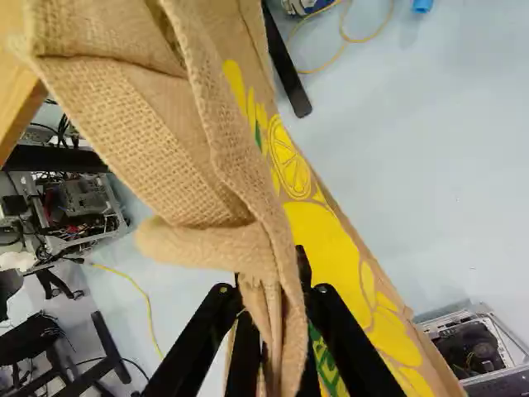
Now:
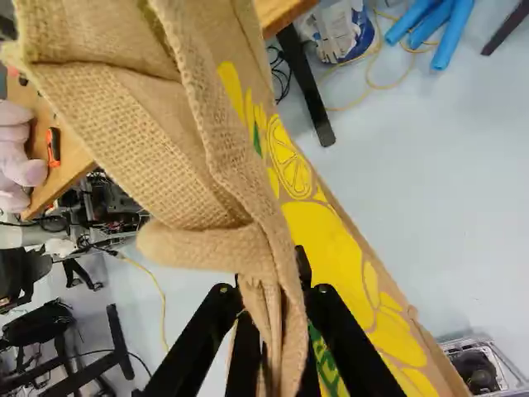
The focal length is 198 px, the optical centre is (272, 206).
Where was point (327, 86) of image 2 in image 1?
[296, 43]
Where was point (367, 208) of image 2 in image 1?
[352, 183]
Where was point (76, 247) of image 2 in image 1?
[36, 259]
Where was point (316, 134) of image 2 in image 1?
[290, 104]
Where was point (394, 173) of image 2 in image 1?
[379, 140]
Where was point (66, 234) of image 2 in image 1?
[21, 246]
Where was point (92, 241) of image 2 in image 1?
[51, 250]
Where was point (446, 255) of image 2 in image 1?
[439, 226]
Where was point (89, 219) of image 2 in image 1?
[43, 226]
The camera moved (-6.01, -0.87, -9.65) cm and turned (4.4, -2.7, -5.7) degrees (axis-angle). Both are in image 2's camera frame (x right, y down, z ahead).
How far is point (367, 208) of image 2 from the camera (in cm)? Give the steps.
Match in image 1: (352, 183)
Lens distortion: small
Corrected for the turn = (352, 183) rotated by (-4.4, 2.7, 5.7) degrees = (364, 207)
Shift in x = 364 - 367 = -3 px, too small to triangulate
Depth ≈ 88.0 cm
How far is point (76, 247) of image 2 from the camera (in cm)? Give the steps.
Match in image 1: (36, 259)
Lens distortion: too large to triangulate
Depth ≈ 102.2 cm
